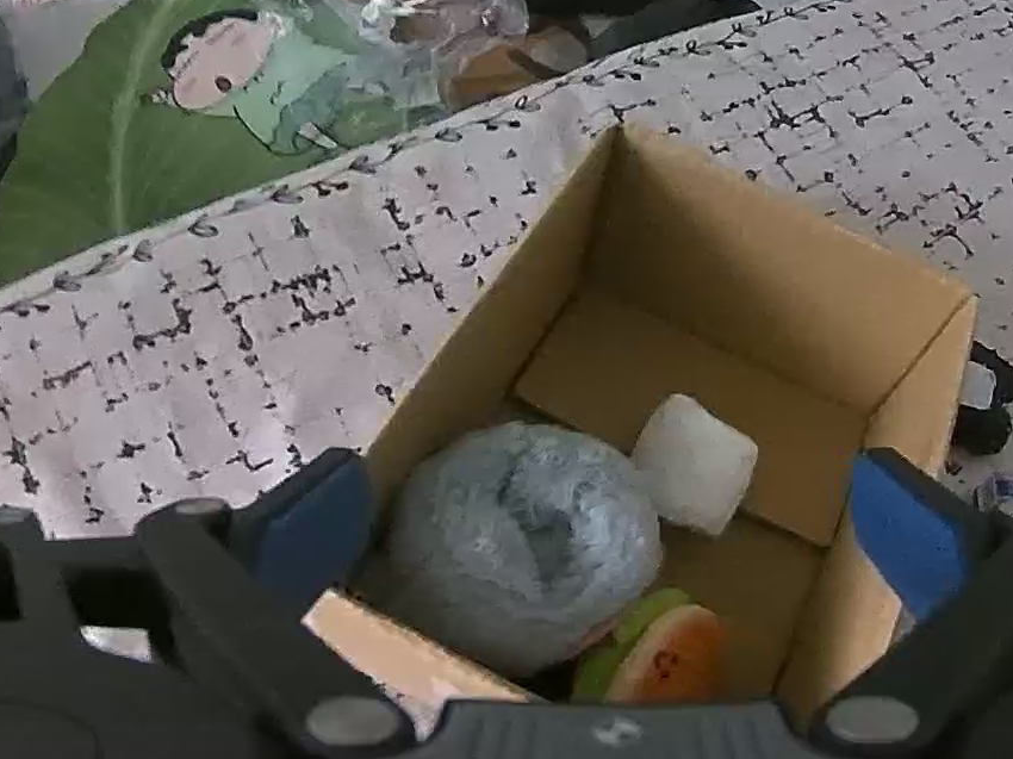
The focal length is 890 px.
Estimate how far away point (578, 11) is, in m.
1.17
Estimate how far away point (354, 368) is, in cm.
34.4
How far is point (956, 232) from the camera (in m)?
0.45
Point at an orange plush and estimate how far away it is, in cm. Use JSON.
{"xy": [667, 659], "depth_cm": 25.2}
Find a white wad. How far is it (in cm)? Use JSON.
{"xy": [694, 462], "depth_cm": 30.9}
